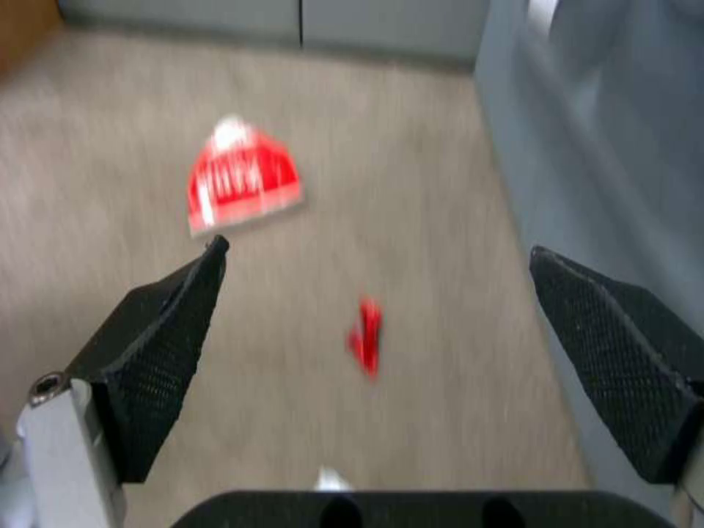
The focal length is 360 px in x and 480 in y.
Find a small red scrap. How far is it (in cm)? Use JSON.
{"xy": [367, 336], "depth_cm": 40.3}
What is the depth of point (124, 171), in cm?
54.9
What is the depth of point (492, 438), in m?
0.35
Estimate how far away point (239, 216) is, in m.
0.50
